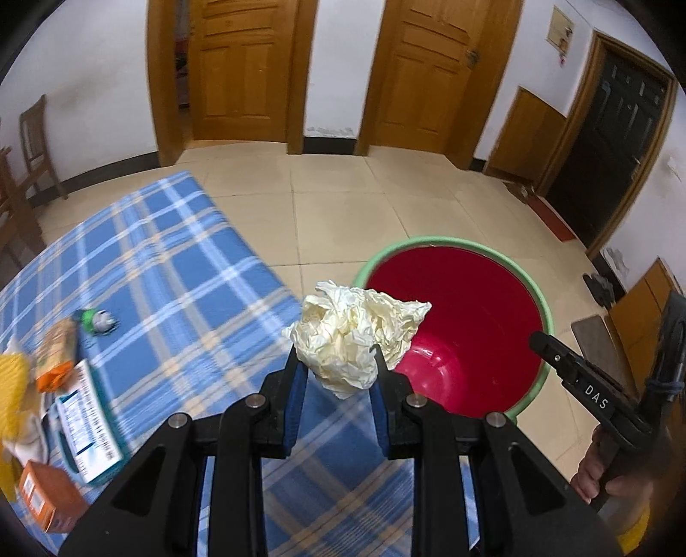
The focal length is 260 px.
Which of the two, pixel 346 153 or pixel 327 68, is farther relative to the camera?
pixel 346 153

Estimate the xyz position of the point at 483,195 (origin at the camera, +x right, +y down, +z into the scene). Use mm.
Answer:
(1028, -633, 1616)

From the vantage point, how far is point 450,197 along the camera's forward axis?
4.845 feet

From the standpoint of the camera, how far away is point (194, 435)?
0.06 metres

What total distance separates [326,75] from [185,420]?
164.6cm

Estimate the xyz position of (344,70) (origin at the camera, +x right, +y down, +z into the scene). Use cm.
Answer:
(2.4, -121.8, 114.9)

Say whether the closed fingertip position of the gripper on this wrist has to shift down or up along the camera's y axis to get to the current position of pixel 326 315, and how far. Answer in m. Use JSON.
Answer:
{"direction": "up", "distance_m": 0.021}

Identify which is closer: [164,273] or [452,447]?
[452,447]

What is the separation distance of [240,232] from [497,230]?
4.579ft

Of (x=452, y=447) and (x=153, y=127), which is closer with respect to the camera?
(x=452, y=447)

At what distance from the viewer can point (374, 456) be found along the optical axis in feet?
0.47

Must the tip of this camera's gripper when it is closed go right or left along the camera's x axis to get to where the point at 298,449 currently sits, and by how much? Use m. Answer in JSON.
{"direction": "left", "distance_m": 0.026}

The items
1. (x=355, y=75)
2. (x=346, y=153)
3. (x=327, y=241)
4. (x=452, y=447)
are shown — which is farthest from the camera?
(x=346, y=153)

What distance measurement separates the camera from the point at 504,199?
5.461 feet

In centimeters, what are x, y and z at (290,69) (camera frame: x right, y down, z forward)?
(-30.6, -132.3, 121.3)

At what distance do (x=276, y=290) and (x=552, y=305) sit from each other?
1.41 meters

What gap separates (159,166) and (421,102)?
6.284 feet

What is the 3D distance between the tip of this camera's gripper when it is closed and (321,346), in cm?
3.3

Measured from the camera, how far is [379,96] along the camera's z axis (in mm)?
1320

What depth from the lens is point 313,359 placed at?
0.318ft

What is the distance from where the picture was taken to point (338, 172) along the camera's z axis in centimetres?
145.1

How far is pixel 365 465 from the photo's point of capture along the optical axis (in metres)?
0.14

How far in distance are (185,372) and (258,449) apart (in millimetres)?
133

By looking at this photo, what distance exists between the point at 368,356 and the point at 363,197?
51.38 inches

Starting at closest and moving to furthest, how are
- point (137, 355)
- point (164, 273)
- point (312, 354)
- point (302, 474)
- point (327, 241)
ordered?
point (312, 354), point (302, 474), point (137, 355), point (164, 273), point (327, 241)

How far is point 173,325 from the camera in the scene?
180mm

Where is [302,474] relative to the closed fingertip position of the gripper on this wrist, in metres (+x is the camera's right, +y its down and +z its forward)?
(-0.023, 0.083, 0.000)
